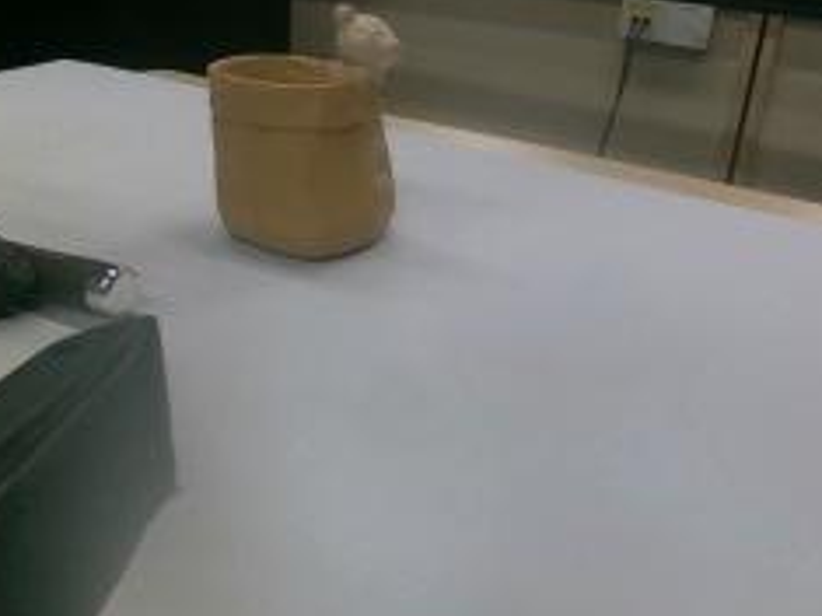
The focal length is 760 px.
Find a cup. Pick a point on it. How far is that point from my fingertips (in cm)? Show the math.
Where the fingertips would meet: at (527, 334), depth ≈ 11.2 cm
Cup: at (306, 162), depth ≈ 32.3 cm
Ahead = object depth - fingertip depth = 32.3 - 11.2 = 21.1 cm
Right of the fingertips ≈ -7.7 cm
Down from the fingertips ≈ -6.0 cm
Straight-line distance = √(ahead² + right² + down²) = √(21.1² + (-7.7)² + (-6.0)²) = 23.2 cm
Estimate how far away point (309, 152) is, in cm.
32.2
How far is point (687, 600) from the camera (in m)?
0.187
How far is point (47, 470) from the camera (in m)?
0.063
